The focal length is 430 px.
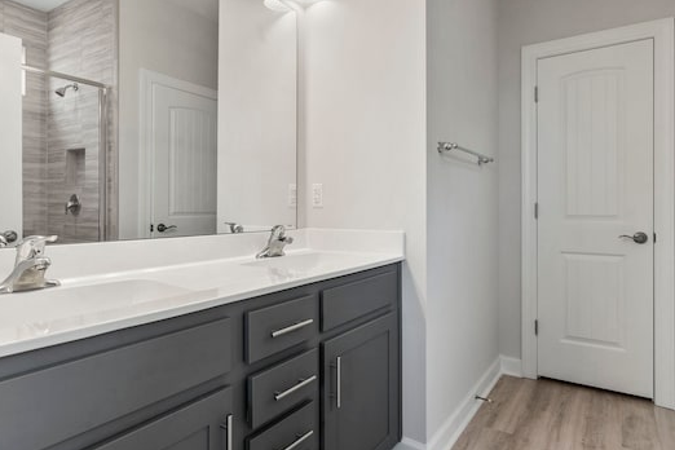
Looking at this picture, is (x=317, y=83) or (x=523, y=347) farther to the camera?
(x=523, y=347)

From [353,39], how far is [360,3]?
153mm

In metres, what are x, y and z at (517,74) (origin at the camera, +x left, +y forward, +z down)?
(-1.15, 2.69, -0.96)

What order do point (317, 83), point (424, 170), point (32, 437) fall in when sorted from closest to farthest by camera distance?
point (32, 437) → point (424, 170) → point (317, 83)

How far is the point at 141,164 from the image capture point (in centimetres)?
149

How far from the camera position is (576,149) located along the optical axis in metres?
2.47

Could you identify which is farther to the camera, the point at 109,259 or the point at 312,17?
the point at 312,17

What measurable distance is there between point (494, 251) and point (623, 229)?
0.72 metres

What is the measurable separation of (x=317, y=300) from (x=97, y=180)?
2.53ft

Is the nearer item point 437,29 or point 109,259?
point 109,259

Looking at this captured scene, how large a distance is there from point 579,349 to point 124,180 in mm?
2536

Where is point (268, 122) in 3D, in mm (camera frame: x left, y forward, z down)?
(309, 1987, -465)

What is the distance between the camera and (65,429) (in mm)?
722

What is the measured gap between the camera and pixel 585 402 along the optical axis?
7.43 ft

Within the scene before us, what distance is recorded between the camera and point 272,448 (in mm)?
1107

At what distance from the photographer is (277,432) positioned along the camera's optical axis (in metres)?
1.12

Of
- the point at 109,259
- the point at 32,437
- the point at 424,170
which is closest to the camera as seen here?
the point at 32,437

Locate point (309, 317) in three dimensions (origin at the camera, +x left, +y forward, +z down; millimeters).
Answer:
(80, 1269, 276)

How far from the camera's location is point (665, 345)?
218cm

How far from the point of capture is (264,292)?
111cm

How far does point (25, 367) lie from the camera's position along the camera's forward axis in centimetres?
69

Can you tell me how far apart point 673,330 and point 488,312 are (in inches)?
37.7

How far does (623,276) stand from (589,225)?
34cm
